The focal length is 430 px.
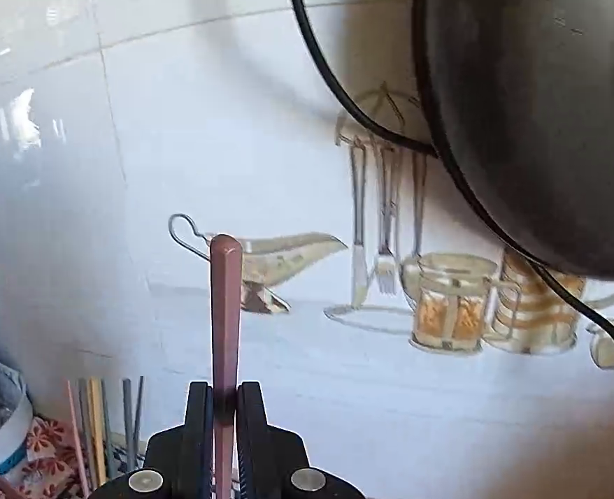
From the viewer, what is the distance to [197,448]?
8.2 cm

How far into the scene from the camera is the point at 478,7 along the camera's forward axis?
152mm

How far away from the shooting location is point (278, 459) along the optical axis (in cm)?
8.6

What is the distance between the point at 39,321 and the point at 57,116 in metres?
0.246

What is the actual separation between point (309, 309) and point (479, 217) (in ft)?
0.465

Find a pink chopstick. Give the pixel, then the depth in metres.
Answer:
(225, 318), 0.095 metres

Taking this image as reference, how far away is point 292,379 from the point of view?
0.344 meters

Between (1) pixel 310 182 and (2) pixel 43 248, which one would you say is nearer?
(1) pixel 310 182

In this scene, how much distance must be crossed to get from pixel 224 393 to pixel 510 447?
31.1 centimetres

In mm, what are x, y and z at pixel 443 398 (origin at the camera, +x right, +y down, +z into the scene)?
(110, 111, 311)

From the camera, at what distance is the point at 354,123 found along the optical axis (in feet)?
0.829

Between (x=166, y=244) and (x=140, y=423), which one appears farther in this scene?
(x=140, y=423)

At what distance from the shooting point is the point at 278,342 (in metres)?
0.333

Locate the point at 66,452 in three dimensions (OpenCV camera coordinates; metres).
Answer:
(-0.294, 0.256, 0.437)

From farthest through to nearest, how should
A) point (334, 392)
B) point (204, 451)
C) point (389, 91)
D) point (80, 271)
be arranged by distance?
1. point (80, 271)
2. point (334, 392)
3. point (389, 91)
4. point (204, 451)

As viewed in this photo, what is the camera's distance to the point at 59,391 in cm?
46.1

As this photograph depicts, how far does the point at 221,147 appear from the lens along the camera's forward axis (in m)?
0.280

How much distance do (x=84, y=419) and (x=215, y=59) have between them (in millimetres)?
309
